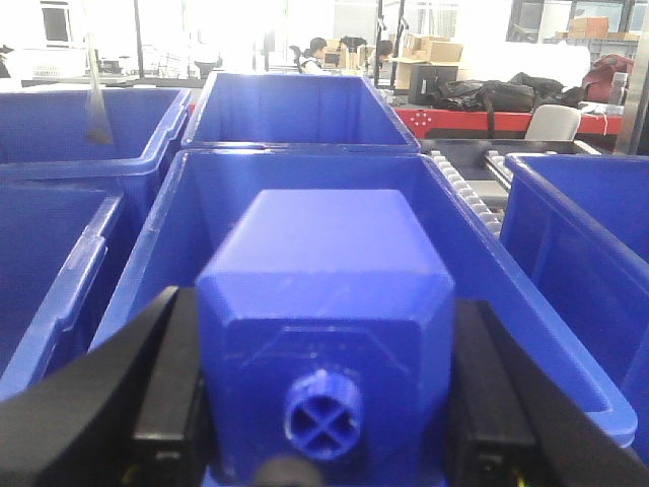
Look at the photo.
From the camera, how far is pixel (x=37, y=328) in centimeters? The image puts pixel (x=37, y=328) at a depth of 36.0 cm.
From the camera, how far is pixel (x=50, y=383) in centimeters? The image puts pixel (x=50, y=383) at a depth of 7.7 cm.
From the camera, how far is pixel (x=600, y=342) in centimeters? The image puts pixel (x=600, y=342) at a depth of 52.1 cm.
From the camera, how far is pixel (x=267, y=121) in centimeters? The image puts pixel (x=267, y=121) at a depth of 109.8 cm.
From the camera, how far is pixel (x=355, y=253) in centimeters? The image puts pixel (x=355, y=253) at a depth of 9.1 cm.
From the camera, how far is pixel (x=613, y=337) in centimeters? The image puts pixel (x=613, y=337) at a depth of 50.3 cm.
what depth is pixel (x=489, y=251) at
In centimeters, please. The range from the camera to pixel (x=489, y=251) is 49.5 cm.
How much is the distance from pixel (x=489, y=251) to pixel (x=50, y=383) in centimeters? The distance from pixel (x=489, y=251) to pixel (x=50, y=383) is 46.9 cm.
